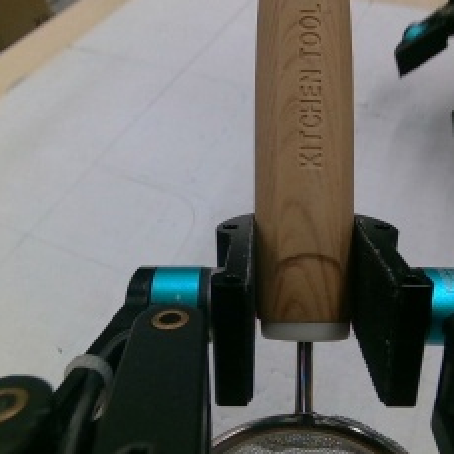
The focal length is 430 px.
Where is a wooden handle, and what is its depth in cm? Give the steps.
Pixel: (303, 64)
Endpoints: (255, 167), (353, 167)
Apparent size = 353 - 255 = 98 px
Real size ≈ 2.5 cm
Distance from the camera = focal length · real size / apparent size = 430 · 2.5 / 98 = 11.0 cm
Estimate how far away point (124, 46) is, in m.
0.425
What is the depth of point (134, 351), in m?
0.063
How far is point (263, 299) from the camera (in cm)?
10.8
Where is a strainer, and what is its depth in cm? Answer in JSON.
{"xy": [303, 441], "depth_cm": 9.1}
